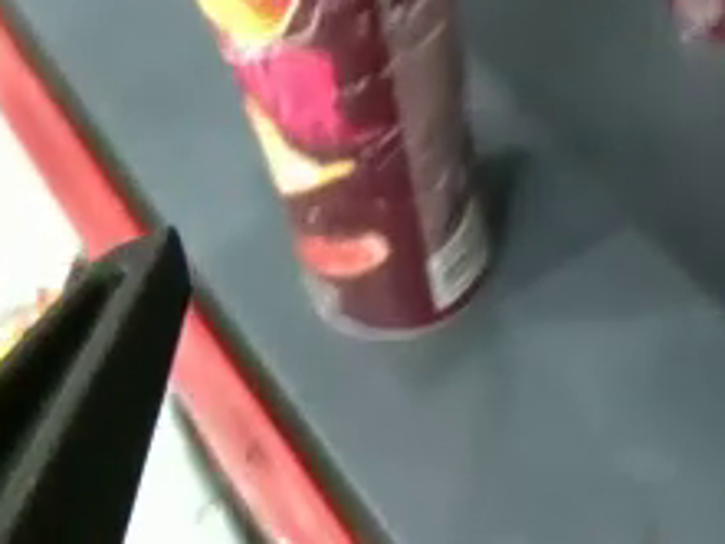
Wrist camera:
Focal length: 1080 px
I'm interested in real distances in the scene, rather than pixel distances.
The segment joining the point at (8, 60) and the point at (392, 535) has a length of 28.1 cm.
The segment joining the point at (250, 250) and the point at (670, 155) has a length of 15.9 cm.
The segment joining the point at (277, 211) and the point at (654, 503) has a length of 17.5 cm.
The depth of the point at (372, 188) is 29.4 cm.
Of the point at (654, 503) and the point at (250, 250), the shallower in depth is the point at (654, 503).
